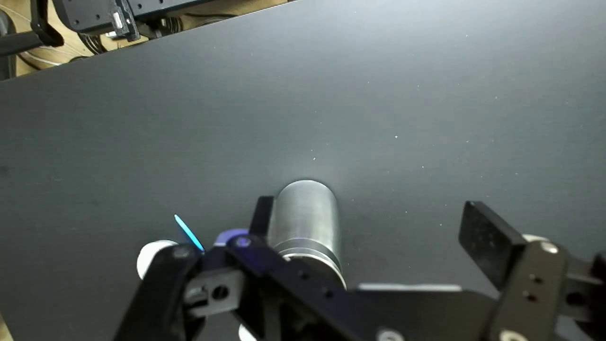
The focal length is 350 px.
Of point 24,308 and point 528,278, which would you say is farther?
point 24,308

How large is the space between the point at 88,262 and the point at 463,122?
61.3 cm

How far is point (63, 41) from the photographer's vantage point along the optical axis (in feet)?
1.64

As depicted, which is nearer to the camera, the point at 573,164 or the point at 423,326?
the point at 423,326

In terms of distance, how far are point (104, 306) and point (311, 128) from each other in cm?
45.1

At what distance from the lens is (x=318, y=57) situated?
474mm

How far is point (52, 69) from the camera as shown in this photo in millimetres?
492

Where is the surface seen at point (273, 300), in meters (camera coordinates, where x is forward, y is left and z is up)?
(0.094, 0.009, -0.035)

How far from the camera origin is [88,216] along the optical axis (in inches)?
21.26

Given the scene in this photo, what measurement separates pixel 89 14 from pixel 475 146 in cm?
56.2

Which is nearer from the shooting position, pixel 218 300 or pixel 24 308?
pixel 218 300

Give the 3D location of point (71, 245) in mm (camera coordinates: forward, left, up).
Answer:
(552, 371, -116)

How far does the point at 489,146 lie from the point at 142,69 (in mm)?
502

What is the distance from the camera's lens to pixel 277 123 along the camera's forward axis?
1.631 ft

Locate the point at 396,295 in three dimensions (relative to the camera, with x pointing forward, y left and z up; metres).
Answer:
(0.095, -0.025, -0.034)

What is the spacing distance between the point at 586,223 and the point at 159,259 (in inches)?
24.49

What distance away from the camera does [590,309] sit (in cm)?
11.3

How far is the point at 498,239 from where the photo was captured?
5.15 inches

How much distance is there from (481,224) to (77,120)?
0.55 metres

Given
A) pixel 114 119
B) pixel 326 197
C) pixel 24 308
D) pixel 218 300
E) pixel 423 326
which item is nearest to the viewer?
pixel 423 326

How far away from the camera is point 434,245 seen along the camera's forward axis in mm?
532

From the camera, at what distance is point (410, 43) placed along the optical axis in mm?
466

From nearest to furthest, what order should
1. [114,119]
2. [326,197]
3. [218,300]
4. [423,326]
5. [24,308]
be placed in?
[423,326] < [218,300] < [326,197] < [114,119] < [24,308]
